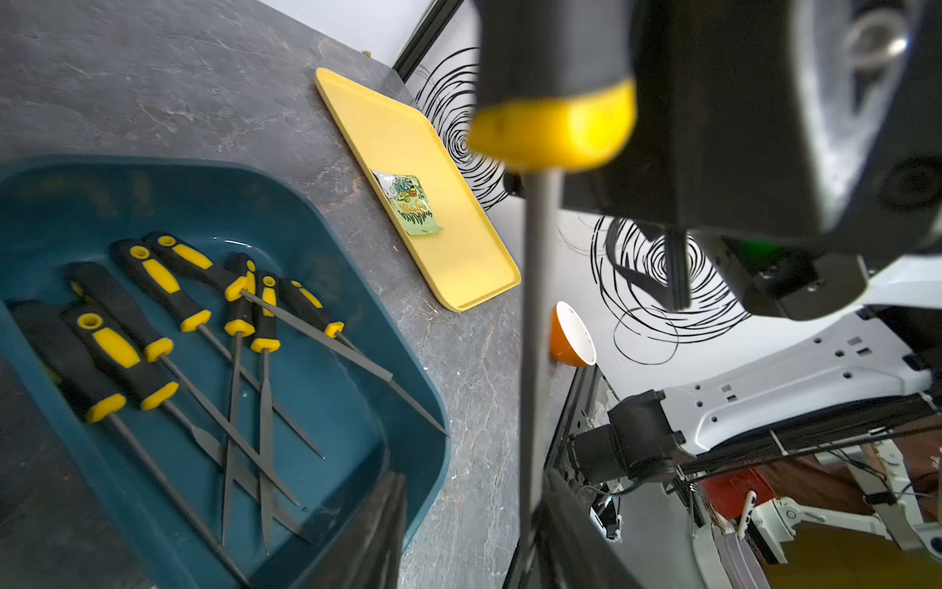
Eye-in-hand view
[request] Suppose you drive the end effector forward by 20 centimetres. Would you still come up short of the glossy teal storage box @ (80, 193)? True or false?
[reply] false
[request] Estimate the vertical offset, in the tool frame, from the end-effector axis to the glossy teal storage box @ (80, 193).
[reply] up: 5.6 centimetres
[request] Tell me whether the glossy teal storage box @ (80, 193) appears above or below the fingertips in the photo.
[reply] above
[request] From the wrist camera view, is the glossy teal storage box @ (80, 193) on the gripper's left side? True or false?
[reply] true
